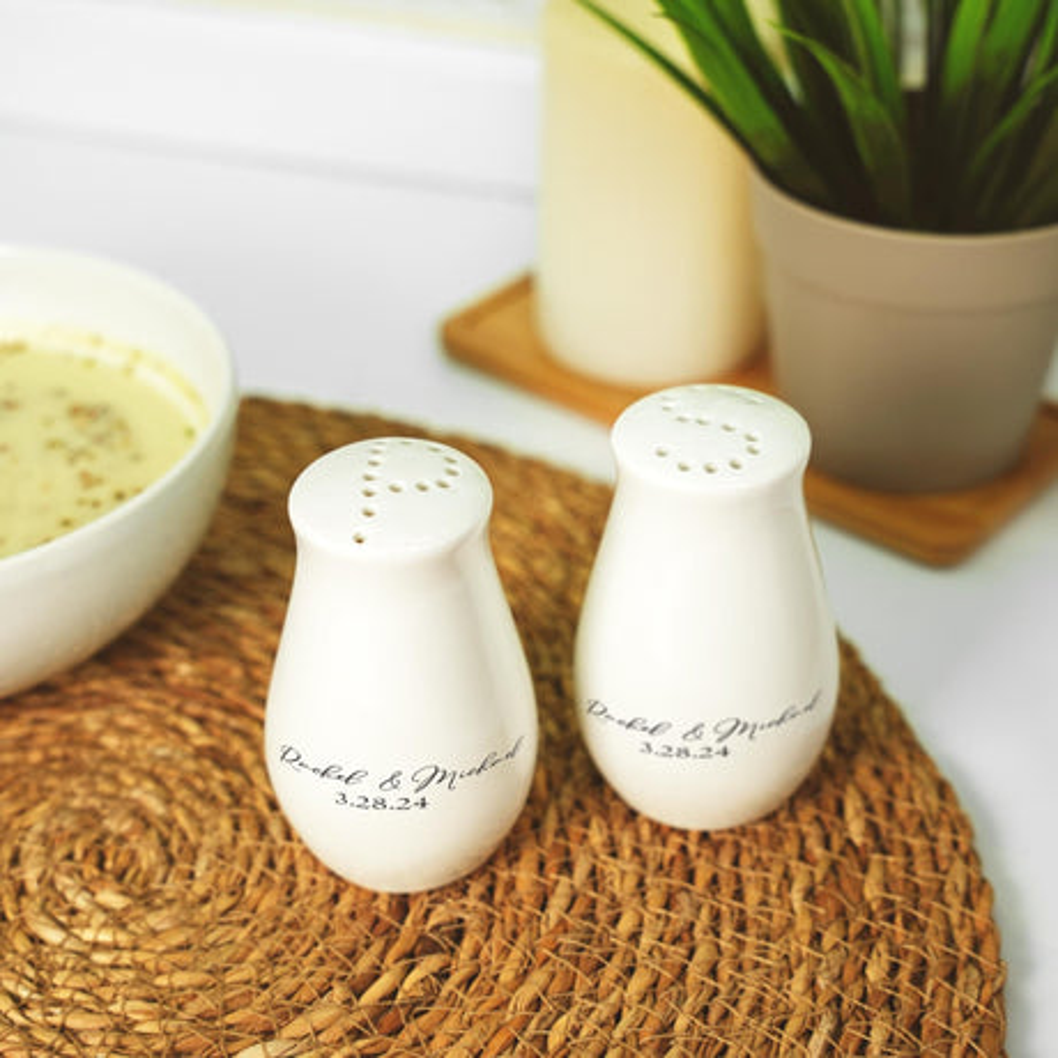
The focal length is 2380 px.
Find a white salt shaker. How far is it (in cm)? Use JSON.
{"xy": [399, 672], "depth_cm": 42.6}
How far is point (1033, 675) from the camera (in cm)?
54.4
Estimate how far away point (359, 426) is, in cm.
60.2
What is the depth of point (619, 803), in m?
0.486
